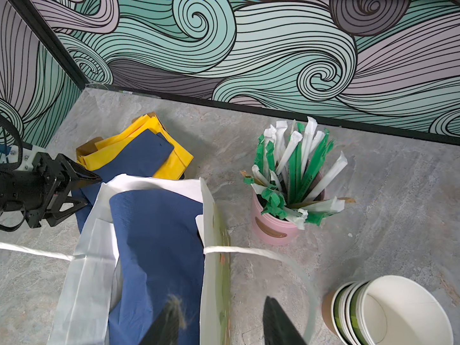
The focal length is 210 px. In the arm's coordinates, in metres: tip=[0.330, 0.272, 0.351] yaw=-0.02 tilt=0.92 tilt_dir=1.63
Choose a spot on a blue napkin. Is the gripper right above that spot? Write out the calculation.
Blue napkin: at (160, 238)
Where the gripper would land: (237, 301)
Error right in the image ≈ -0.069 m
Error up in the image ≈ 0.057 m
Image right, in the arm's axes = (cos(yaw), sin(yaw)) = (cos(-0.02), sin(-0.02)) = (1.000, -0.020)
Image up, in the arm's axes = (-sin(yaw), cos(yaw)) = (0.020, 1.000)
Move = error right · image right + error up · image up = -0.069 · (1.000, -0.020) + 0.057 · (0.020, 1.000) = (-0.068, 0.058) m
New position = tip + move = (0.330, 0.272) + (-0.068, 0.058) = (0.262, 0.330) m
Distance to move = √((-0.068)² + 0.058²) = 0.089 m
Lined up (within 0.02 m)? 0.089 ≥ 0.02, so no
